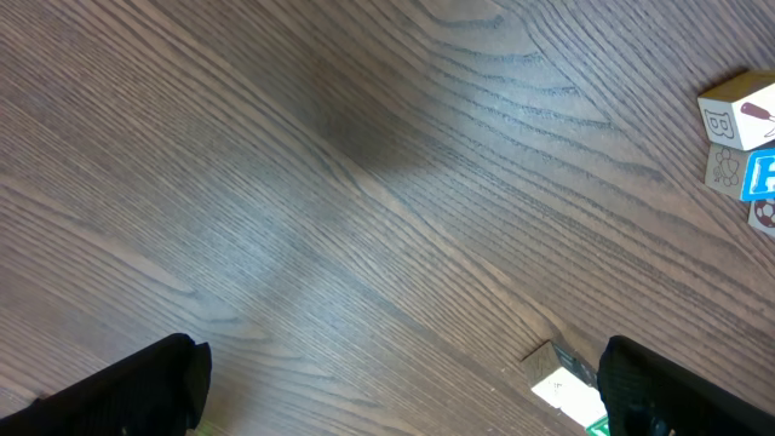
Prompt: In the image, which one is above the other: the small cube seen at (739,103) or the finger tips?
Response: the small cube seen at (739,103)

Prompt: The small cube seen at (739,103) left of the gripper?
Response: no

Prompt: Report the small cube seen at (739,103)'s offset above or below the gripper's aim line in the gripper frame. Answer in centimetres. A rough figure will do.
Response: up by 4

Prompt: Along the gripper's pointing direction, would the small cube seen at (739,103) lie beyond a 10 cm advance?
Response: yes

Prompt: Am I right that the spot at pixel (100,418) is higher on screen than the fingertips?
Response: no

